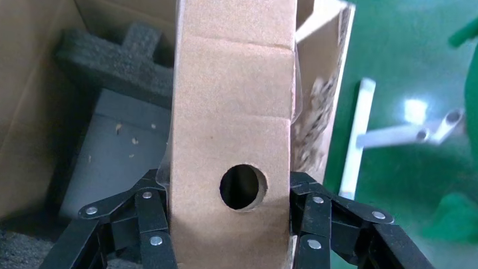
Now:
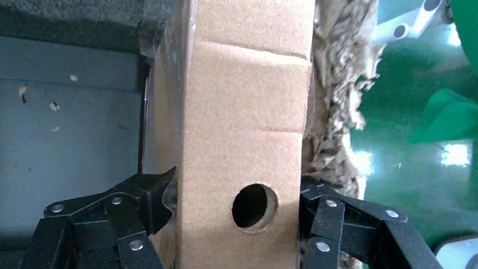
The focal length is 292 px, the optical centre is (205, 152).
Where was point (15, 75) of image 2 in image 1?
[118, 117]
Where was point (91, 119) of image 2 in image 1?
[155, 154]
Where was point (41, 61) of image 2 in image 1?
[136, 111]
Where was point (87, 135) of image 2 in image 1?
[150, 164]
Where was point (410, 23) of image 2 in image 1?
[433, 129]
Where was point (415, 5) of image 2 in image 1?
[438, 116]
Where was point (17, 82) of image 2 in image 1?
[117, 121]
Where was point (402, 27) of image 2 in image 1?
[424, 132]
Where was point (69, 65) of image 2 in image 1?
[151, 117]
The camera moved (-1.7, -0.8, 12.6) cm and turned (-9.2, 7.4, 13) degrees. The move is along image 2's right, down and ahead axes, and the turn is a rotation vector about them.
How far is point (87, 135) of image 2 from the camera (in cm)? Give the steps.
In image 1: (150, 164)
Lens distortion: small
Corrected for the turn = (150, 164) rotated by (9.2, -7.4, -13) degrees = (109, 134)
Shift in x = 109 - 87 = 22 px
Pixels from centre = 109 - 205 = -96 px
Depth = (focal length * move right - pixels from centre * move ahead) / shift = (292 * (-1.7) - (-96) * 12.6) / 22 = (-496.4 - (-1209.6)) / 22 = 713.2 / 22 = 32.4 cm
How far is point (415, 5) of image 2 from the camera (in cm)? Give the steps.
In image 1: (438, 116)
Lens distortion: small
Corrected for the turn = (438, 116) rotated by (9.2, -7.4, -13) degrees = (373, 27)
Shift in x = 373 - 415 = -42 px
Pixels from centre = 373 - 205 = 168 px
Depth = (focal length * move right - pixels from centre * move ahead) / shift = (292 * (-1.7) - 168 * 12.6) / (-42) = (-496.4 - 2116.8) / (-42) = -2613.2 / (-42) = 62.2 cm
